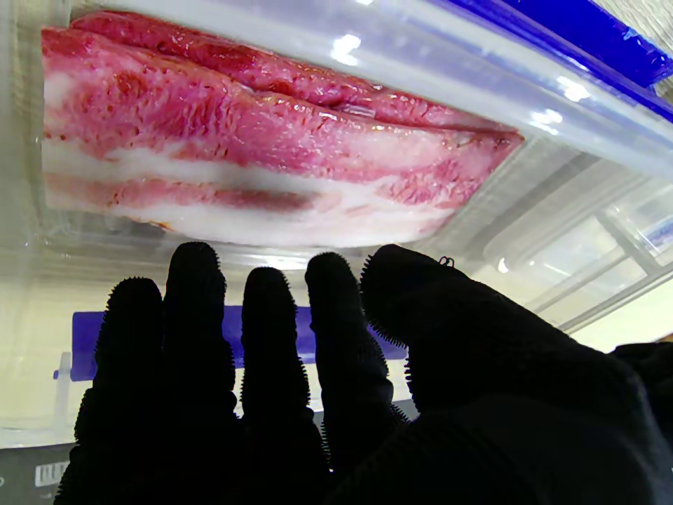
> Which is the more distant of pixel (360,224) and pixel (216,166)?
Pixel (360,224).
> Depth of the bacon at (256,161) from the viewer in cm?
11.5 cm.
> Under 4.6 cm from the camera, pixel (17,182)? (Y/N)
N.
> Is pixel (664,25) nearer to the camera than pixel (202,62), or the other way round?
Pixel (202,62).
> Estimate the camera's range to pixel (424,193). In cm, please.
16.0 cm.
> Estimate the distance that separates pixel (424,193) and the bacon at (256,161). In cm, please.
7.5 cm.
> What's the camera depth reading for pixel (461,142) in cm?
14.6 cm.
